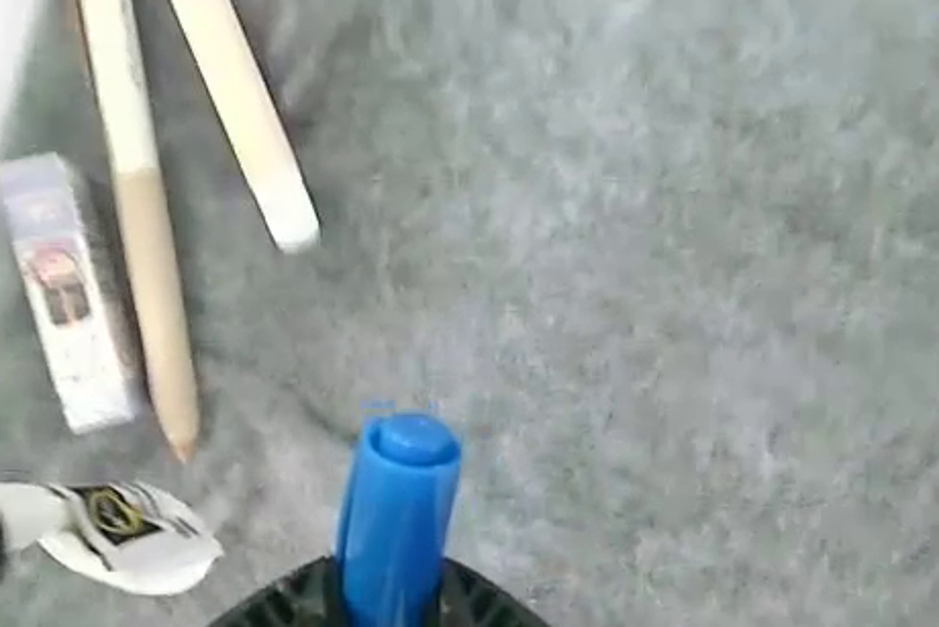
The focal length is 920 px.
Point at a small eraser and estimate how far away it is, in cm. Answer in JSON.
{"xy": [66, 291], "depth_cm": 21.4}
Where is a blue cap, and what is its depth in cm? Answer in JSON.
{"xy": [390, 513], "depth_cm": 11.9}
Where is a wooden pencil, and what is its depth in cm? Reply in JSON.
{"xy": [139, 237], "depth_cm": 21.5}
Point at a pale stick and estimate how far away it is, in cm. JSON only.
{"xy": [239, 92], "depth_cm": 21.0}
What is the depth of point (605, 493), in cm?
22.7
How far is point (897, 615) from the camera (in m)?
0.228
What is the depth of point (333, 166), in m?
0.216
